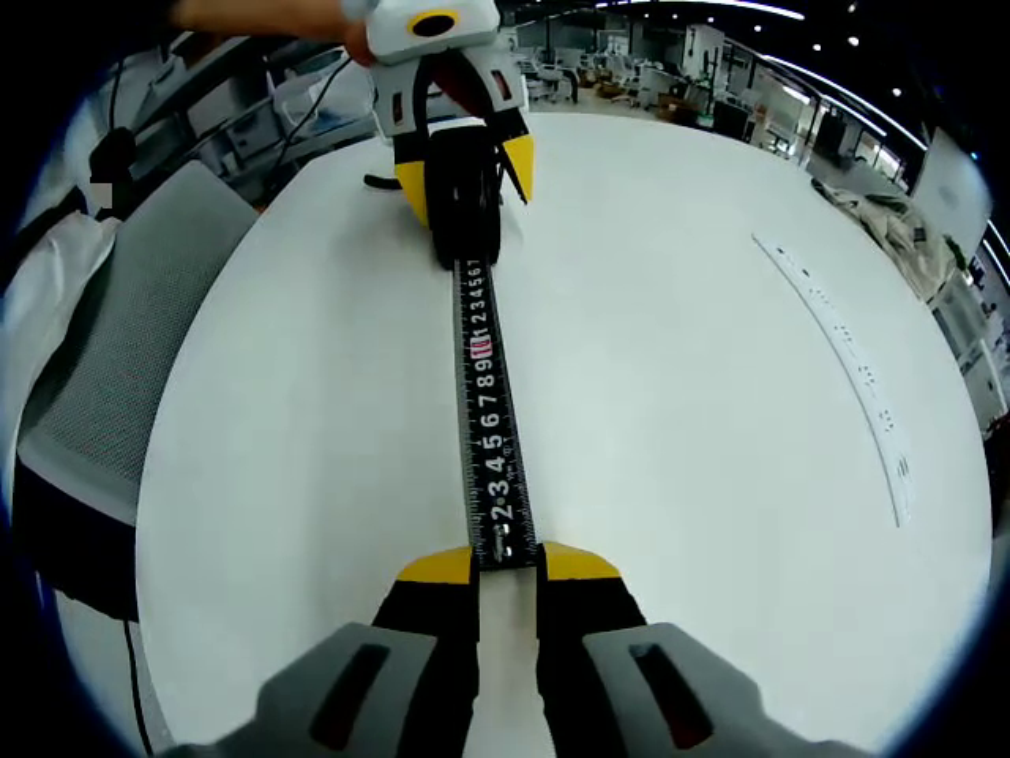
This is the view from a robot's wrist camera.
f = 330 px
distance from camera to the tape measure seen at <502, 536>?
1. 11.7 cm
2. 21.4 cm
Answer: 1
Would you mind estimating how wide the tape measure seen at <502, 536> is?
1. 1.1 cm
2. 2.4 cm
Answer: 2
